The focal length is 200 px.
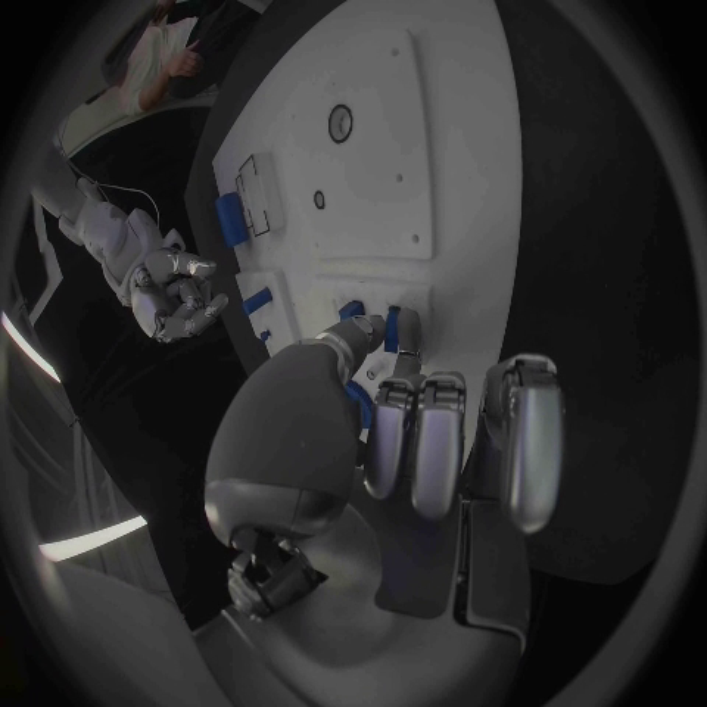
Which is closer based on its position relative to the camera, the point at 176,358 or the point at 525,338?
the point at 525,338

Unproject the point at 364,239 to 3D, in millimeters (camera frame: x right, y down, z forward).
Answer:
(5, -66, 134)

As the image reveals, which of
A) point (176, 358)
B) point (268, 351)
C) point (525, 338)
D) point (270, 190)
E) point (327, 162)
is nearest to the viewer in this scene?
point (525, 338)

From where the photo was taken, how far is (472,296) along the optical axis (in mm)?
112

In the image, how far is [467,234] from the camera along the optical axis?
0.320 ft

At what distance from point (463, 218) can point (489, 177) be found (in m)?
0.025

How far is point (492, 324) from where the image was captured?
0.362 feet

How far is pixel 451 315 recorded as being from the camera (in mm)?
127

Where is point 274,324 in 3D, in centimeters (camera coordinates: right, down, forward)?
(-12.3, -3.5, 28.4)

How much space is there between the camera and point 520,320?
98mm

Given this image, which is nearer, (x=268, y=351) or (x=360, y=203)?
(x=360, y=203)

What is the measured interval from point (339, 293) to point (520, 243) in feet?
0.462

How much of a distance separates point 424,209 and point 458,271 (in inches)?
1.44

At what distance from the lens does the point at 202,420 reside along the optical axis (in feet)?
3.893

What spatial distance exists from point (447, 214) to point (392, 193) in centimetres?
3.4

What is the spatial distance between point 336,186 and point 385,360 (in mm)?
128

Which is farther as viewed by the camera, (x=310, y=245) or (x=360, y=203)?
(x=310, y=245)

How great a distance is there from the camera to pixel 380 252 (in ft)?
0.431

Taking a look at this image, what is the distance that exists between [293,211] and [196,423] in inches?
61.48

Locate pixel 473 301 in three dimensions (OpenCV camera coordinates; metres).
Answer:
(0.073, -0.027, 0.113)

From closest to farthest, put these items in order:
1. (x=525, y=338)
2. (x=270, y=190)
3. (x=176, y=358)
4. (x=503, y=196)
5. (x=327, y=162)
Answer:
(x=503, y=196), (x=525, y=338), (x=327, y=162), (x=270, y=190), (x=176, y=358)

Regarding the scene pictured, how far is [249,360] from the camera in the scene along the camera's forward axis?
56.8 centimetres

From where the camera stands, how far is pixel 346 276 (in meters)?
0.168
